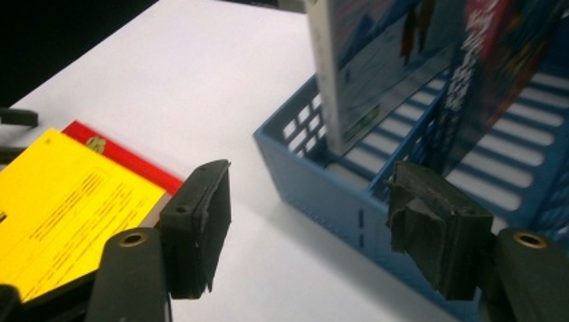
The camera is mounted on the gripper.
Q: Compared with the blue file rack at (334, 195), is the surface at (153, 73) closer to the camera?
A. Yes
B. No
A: B
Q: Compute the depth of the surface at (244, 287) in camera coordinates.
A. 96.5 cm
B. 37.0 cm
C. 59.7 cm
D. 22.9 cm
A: D
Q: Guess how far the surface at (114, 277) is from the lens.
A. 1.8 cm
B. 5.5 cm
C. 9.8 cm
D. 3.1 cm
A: B
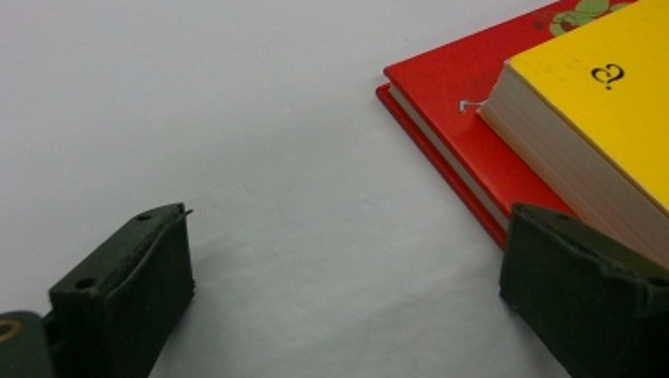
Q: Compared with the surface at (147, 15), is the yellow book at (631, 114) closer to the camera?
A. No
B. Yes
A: B
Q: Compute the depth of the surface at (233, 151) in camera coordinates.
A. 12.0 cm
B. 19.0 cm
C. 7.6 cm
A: A
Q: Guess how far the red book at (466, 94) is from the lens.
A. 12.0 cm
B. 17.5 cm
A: A
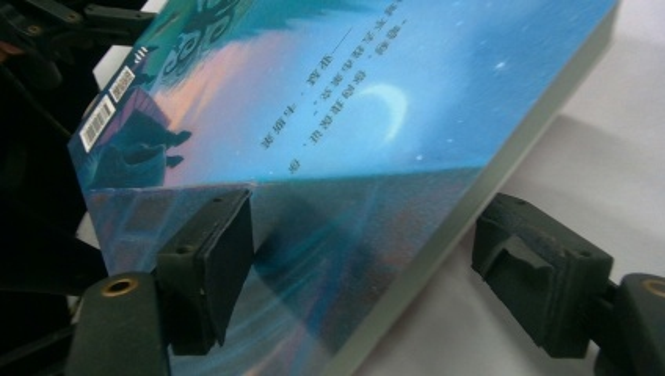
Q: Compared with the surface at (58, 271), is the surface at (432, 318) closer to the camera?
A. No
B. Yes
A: B
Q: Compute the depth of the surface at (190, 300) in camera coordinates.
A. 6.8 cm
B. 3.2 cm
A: A
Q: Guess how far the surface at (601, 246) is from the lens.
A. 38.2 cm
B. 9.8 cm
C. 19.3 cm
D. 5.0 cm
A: B
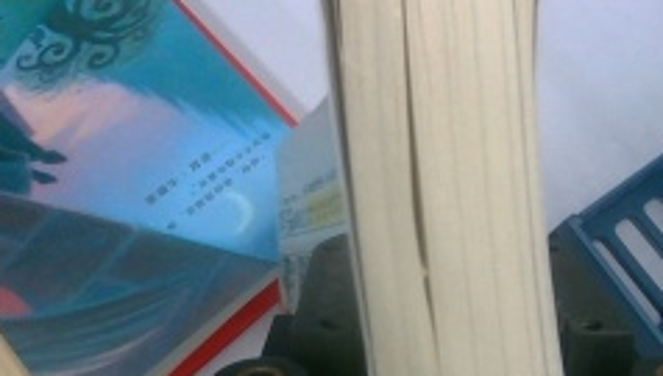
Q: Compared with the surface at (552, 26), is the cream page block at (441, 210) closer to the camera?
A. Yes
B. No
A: A
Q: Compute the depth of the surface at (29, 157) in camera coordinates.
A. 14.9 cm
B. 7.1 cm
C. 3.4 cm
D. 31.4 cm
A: D
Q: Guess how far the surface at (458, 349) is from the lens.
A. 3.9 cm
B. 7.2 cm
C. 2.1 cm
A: B
